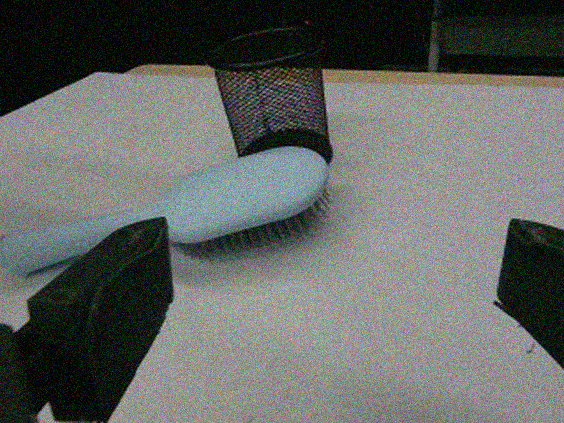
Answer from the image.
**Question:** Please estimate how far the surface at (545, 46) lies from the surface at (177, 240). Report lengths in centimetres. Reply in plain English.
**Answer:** Straight-line distance, the surface at (545, 46) to the surface at (177, 240): 164.8 cm.

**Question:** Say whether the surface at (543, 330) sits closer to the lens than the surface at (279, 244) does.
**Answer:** yes

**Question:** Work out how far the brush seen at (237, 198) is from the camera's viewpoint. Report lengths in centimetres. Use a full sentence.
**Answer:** The distance from the camera to the brush seen at (237, 198) is 23.5 cm.

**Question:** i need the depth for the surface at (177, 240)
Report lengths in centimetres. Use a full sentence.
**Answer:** The surface at (177, 240) has a depth from the camera of 23.9 cm.

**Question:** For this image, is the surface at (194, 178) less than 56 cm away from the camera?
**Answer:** yes

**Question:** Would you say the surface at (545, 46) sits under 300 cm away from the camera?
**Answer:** yes

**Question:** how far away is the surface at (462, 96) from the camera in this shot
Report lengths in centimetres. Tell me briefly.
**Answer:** The surface at (462, 96) sits 38.2 cm from the camera.

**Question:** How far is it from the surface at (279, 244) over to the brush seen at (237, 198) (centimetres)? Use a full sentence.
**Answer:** In the real scene, the surface at (279, 244) and the brush seen at (237, 198) are separated by 4.6 cm, point to point.

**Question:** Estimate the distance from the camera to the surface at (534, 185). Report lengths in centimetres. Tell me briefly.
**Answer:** The depth of the surface at (534, 185) is 26.2 cm.

